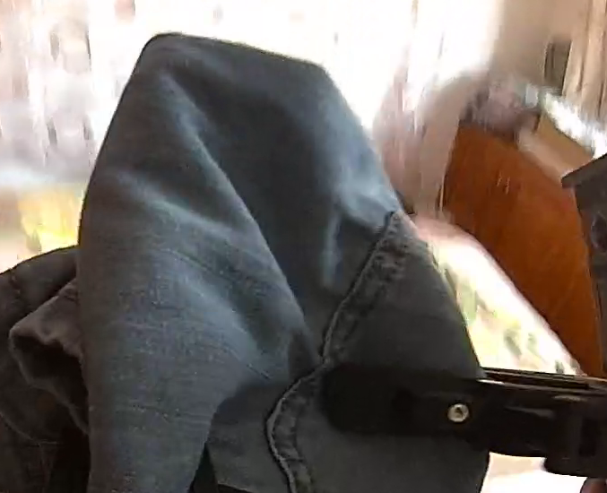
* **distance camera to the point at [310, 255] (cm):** 14.1
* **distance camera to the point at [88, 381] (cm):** 9.0
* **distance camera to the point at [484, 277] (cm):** 146.4
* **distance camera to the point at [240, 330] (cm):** 11.9
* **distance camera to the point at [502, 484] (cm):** 41.6
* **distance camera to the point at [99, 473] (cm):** 8.4
